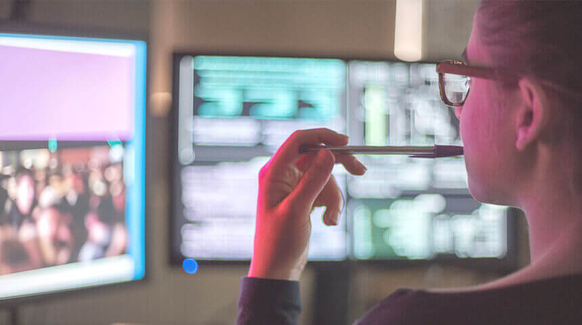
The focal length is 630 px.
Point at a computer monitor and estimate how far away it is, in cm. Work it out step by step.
Location: (338, 102)
Edge pixels: (172, 121), (511, 210)
Size in the image = sqrt((511 - 172)^2 + (210 - 121)^2) = 350 px
Physical size: about 50.6 cm
Distance = focal length * physical size / size in the image = 630 * 50.6 / 350 = 91.1 cm
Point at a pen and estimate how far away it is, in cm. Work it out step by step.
Location: (390, 149)
Edge pixels: (299, 148), (461, 151)
Size in the image = sqrt((461 - 299)^2 + (151 - 148)^2) = 162 px
Physical size: about 15.2 cm
Distance = focal length * physical size / size in the image = 630 * 15.2 / 162 = 59.1 cm
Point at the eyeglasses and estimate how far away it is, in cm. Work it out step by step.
Location: (462, 78)
Edge pixels: (438, 84), (518, 74)
Size in the image = sqrt((518 - 438)^2 + (84 - 74)^2) = 81 px
Physical size: about 7.1 cm
Distance = focal length * physical size / size in the image = 630 * 7.1 / 81 = 55.2 cm
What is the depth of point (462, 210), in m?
0.932
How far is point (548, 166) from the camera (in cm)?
47.3
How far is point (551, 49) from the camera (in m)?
0.454
